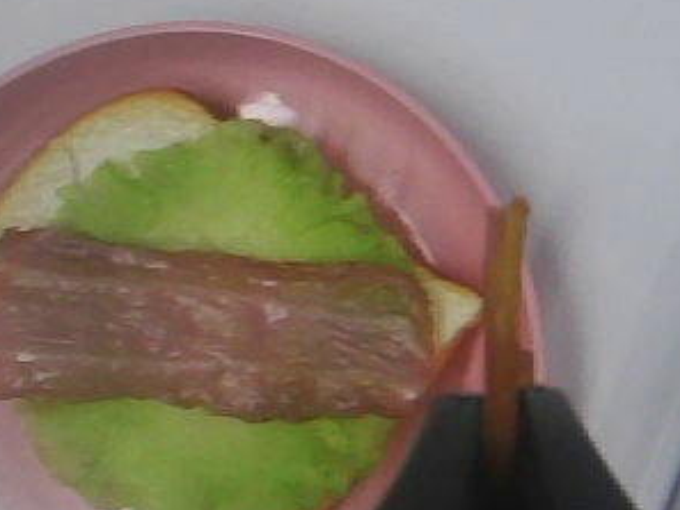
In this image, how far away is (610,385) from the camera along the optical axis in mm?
337

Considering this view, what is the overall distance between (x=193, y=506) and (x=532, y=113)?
15.2 cm

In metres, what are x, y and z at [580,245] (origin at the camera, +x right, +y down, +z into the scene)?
(0.073, -0.003, 0.345)

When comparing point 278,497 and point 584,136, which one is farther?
point 584,136

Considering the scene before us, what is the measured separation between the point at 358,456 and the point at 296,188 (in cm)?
7.8

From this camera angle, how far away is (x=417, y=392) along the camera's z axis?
316 mm

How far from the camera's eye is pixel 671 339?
13.23 inches

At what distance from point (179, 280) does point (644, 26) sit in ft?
0.53

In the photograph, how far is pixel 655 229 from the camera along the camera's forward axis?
0.34m

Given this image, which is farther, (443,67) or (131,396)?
(443,67)

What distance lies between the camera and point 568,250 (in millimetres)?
345

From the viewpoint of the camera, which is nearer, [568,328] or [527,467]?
[527,467]

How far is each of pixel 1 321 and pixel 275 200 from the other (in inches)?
3.15

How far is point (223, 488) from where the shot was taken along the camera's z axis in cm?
32.3

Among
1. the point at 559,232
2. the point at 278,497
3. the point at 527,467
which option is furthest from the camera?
the point at 559,232

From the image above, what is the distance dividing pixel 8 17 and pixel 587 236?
0.20 meters

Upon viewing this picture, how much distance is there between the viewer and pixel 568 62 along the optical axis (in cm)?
35.3

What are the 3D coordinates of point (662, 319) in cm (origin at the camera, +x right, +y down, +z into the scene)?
(9.7, 2.0, 33.7)

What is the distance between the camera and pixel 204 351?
0.32m

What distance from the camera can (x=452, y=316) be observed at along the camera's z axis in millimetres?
323

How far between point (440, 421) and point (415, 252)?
0.23m

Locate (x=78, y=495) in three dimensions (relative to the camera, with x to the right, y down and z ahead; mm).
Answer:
(-74, 69, 353)

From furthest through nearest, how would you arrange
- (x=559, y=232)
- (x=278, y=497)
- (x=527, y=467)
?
(x=559, y=232) > (x=278, y=497) > (x=527, y=467)
